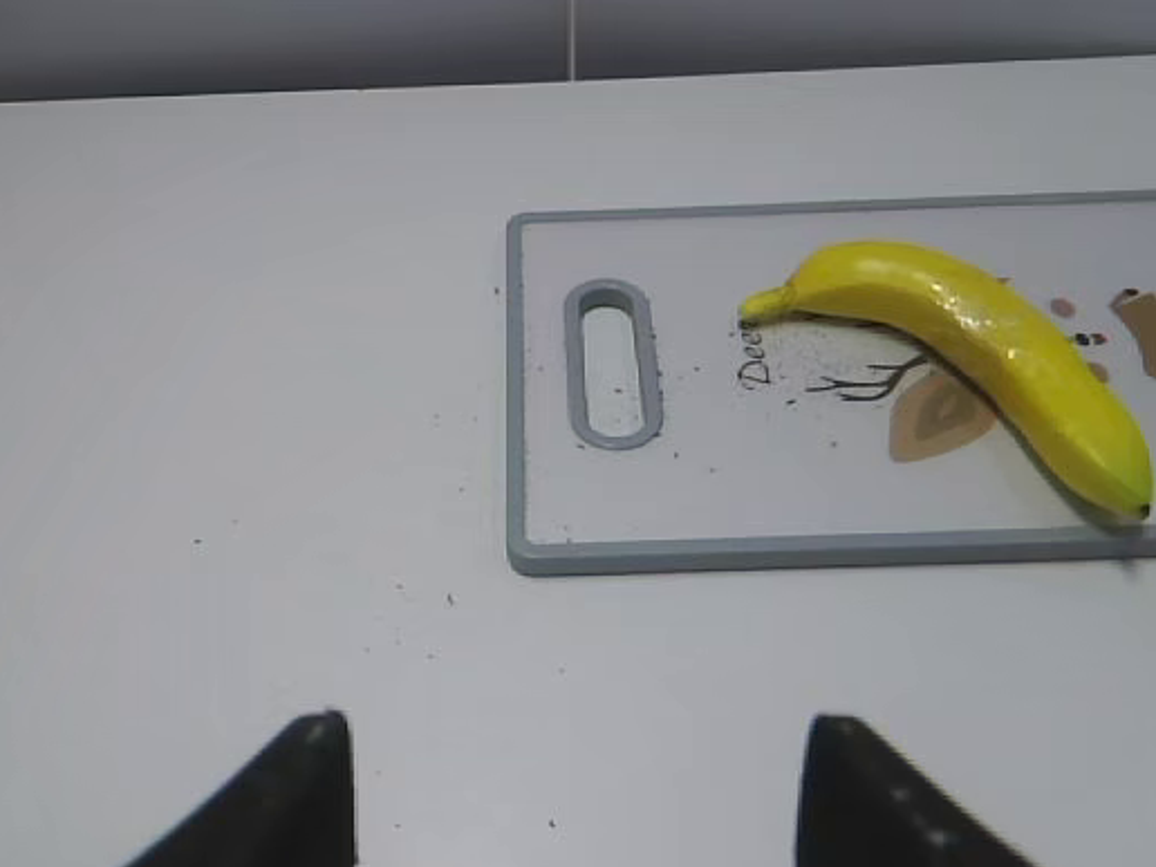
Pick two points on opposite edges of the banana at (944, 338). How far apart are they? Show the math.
Actual size ≈ 16.0 cm
Edge pixels: (802, 264), (1145, 444)
Size in pixels = √((1145 - 802)² + (444 - 264)²) = 387 px
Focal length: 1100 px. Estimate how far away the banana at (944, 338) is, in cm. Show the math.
Depth = focal length × actual size / size in pixels = 1100 × 16.0 / 387 = 45.5 cm
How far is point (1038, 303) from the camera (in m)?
0.511
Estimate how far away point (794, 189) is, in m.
0.575
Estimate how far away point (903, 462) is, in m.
0.448
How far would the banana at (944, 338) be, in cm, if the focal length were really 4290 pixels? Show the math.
Depth = focal length × actual size / size in pixels = 4290 × 16.0 / 387 = 177.4 cm
